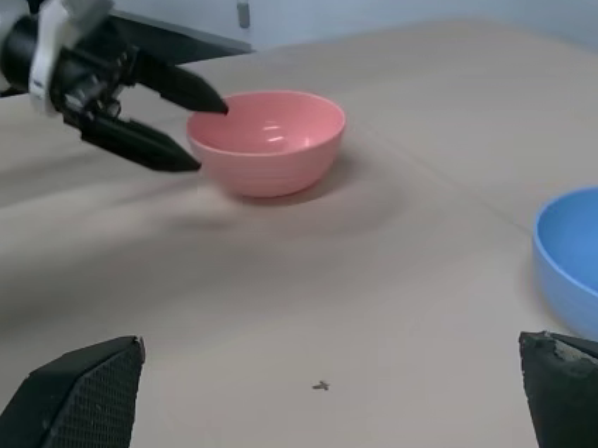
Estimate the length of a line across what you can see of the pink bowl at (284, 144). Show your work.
Physical size ≈ 11.1 cm
Endpoints: (191, 144), (339, 144)
Size in pixels = 339 - 191 = 148 px
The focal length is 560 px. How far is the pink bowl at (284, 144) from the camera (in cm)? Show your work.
Distance from the camera = focal length * physical size / size in pixels = 560 * 11.1 / 148 = 42.0 cm
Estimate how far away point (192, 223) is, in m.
0.419
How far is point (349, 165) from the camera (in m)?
0.480
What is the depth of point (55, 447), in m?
0.065
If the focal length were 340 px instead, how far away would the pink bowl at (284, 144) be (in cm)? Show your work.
Distance from the camera = focal length * physical size / size in pixels = 340 * 11.1 / 148 = 25.5 cm
